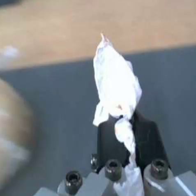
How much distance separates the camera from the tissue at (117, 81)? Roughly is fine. It's 126 mm away.
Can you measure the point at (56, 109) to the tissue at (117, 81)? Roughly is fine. roughly 84 mm
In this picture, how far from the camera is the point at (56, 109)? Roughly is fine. The point at (56, 109) sits about 191 mm away.
